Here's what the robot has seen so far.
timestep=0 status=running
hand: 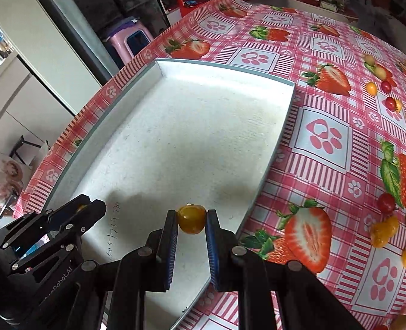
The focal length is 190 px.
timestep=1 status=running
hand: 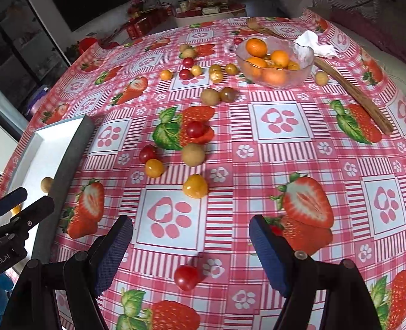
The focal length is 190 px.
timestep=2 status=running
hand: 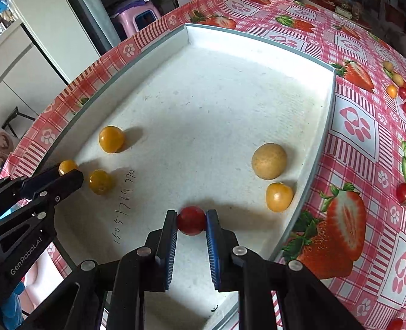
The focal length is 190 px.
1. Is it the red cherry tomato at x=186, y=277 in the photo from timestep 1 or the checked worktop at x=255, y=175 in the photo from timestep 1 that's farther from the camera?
The checked worktop
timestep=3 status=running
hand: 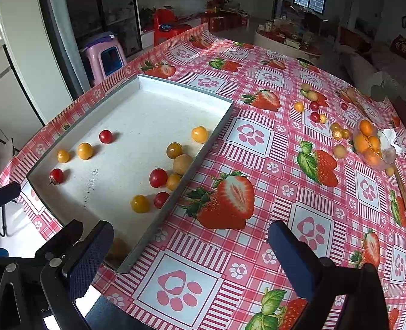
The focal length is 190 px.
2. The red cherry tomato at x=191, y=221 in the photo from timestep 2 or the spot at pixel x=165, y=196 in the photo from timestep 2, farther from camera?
The spot at pixel x=165, y=196 in the photo from timestep 2
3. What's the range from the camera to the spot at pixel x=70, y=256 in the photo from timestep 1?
About 169 millimeters
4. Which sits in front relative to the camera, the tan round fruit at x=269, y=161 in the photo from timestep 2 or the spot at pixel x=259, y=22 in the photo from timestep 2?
The tan round fruit at x=269, y=161 in the photo from timestep 2
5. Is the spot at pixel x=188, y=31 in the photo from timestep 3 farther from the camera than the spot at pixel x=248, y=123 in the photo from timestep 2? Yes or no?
Yes
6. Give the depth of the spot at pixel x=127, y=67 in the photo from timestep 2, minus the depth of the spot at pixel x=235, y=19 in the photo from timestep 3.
-2526 millimeters
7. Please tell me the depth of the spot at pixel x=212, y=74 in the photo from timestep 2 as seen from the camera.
About 195 millimeters
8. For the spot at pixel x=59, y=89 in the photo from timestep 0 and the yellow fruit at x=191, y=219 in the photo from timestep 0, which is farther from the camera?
The spot at pixel x=59, y=89 in the photo from timestep 0
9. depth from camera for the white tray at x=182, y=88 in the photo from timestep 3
About 314 millimeters
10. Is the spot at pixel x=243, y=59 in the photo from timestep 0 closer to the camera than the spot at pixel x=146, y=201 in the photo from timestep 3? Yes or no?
No
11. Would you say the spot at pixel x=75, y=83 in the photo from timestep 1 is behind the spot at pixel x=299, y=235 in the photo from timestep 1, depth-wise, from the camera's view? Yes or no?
Yes
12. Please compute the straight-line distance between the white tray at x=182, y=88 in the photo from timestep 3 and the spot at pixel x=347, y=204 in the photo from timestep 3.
About 343 millimeters
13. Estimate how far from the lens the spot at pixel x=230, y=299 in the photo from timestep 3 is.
About 154 millimeters
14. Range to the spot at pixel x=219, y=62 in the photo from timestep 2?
About 204 millimeters
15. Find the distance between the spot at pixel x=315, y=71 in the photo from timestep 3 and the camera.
About 506 millimeters
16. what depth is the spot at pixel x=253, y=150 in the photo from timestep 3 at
About 273 millimeters
